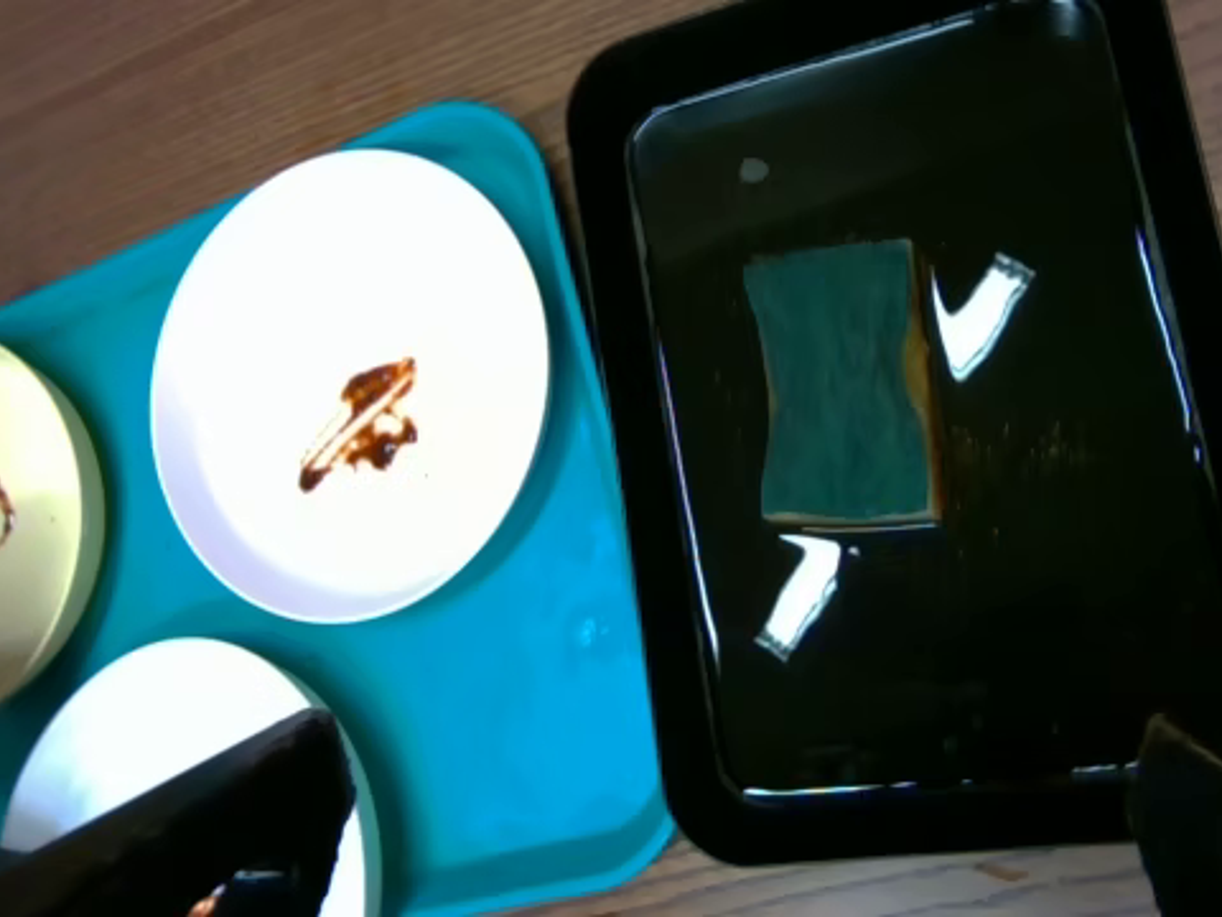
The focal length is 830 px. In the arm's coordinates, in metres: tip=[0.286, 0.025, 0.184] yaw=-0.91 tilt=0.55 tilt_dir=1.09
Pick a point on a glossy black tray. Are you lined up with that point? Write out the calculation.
Glossy black tray: pixel (915, 663)
Spot straight below the gripper: (879, 598)
Offset right in the image ≈ 0.011 m
Offset up in the image ≈ -0.021 m
Image right, in the arm's axes = (cos(yaw), sin(yaw)) = (cos(-0.91), sin(-0.91)) = (0.614, -0.790)
Image up, in the arm's axes = (-sin(yaw), cos(yaw)) = (0.790, 0.614)
Move = offset right × image right + offset up × image up = 0.011 × (0.614, -0.790) + (-0.021) × (0.790, 0.614) = (-0.010, -0.022) m
Goal = tip + move = (0.286, 0.025) + (-0.010, -0.022) = (0.276, 0.003) m
Length of the move = √((-0.010)² + (-0.022)²) = 0.024 m
Lined up (within 0.02 m)? 0.024 ≥ 0.02, so no
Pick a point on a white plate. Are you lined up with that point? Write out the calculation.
White plate: pixel (362, 271)
Spot straight below the gripper: (879, 598)
Offset right in the image ≈ -0.211 m
Offset up in the image ≈ 0.127 m
Image right, in the arm's axes = (cos(yaw), sin(yaw)) = (cos(-0.91), sin(-0.91)) = (0.614, -0.790)
Image up, in the arm's axes = (-sin(yaw), cos(yaw)) = (0.790, 0.614)
Move = offset right × image right + offset up × image up = -0.211 × (0.614, -0.790) + 0.127 × (0.790, 0.614) = (-0.029, 0.245) m
Goal = tip + move = (0.286, 0.025) + (-0.029, 0.245) = (0.257, 0.270) m
Length of the move = √((-0.029)² + 0.245²) = 0.247 m
Lined up (within 0.02 m)? 0.247 ≥ 0.02, so no
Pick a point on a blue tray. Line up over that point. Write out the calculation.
Blue tray: pixel (484, 686)
Spot straight below the gripper: (879, 598)
Offset right in the image ≈ -0.149 m
Offset up in the image ≈ -0.039 m
Image right, in the arm's axes = (cos(yaw), sin(yaw)) = (cos(-0.91), sin(-0.91)) = (0.614, -0.790)
Image up, in the arm's axes = (-sin(yaw), cos(yaw)) = (0.790, 0.614)
Move = offset right × image right + offset up × image up = -0.149 × (0.614, -0.790) + (-0.039) × (0.790, 0.614) = (-0.122, 0.094) m
Goal = tip + move = (0.286, 0.025) + (-0.122, 0.094) = (0.164, 0.119) m
Length of the move = √((-0.122)² + 0.094²) = 0.154 m
Lined up before the move (within 0.02 m)? 0.154 ≥ 0.02, so no
